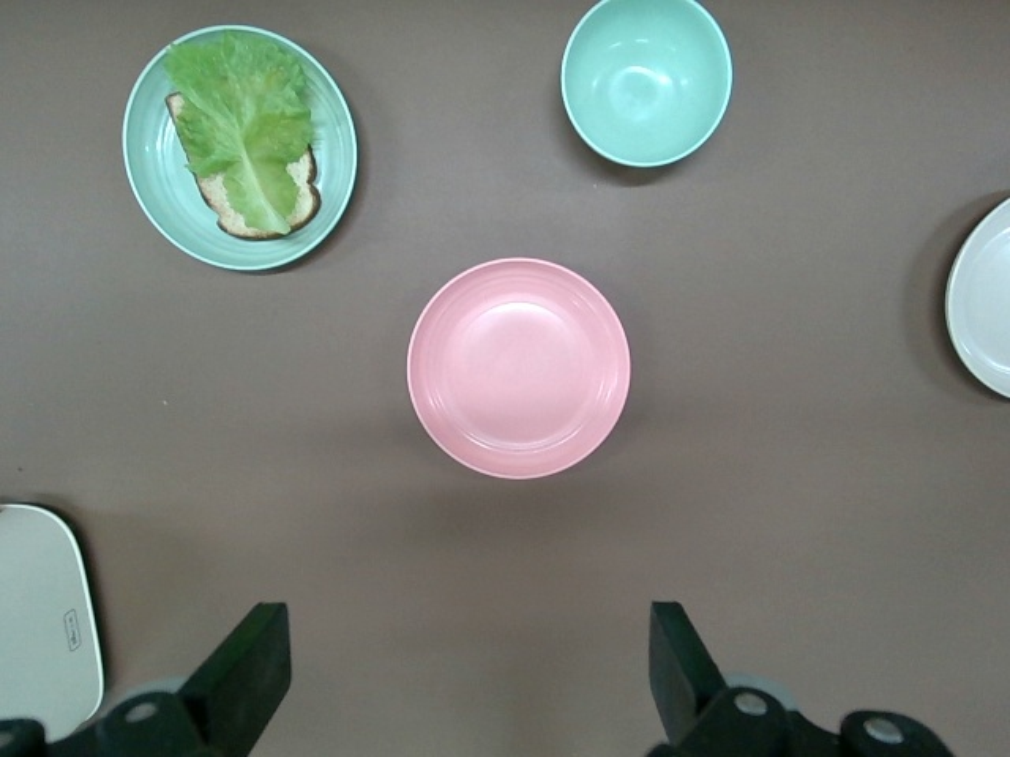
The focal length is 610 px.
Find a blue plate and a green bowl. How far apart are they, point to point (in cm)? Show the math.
Blue plate: at (163, 185), depth ≈ 53.2 cm
Green bowl: at (647, 67), depth ≈ 51.4 cm
Gap in the image plane ≈ 43.1 cm
Depth gap = 53.2 - 51.4 = 1.8 cm
Straight-line distance = √(gap in the image plane² + depth gap²) = √(43.1² + 1.8²) = 43.1 cm
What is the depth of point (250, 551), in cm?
59.6
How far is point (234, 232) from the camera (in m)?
0.532
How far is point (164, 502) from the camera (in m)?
0.589
